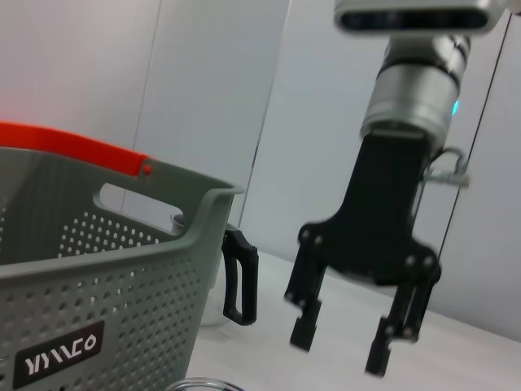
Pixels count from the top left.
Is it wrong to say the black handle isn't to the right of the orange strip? yes
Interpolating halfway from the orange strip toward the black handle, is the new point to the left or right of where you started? right
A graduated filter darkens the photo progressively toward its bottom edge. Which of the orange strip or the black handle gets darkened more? the black handle
